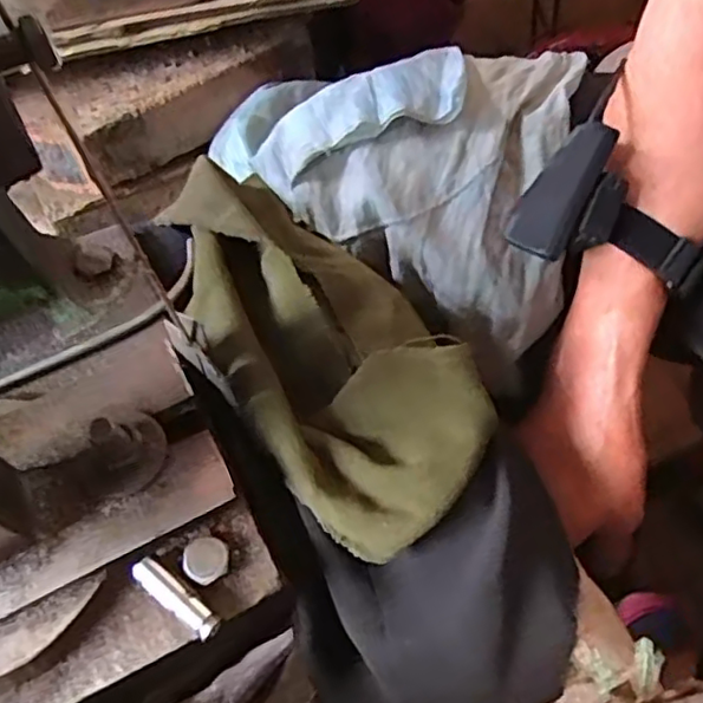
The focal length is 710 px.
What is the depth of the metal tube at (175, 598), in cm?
28.8
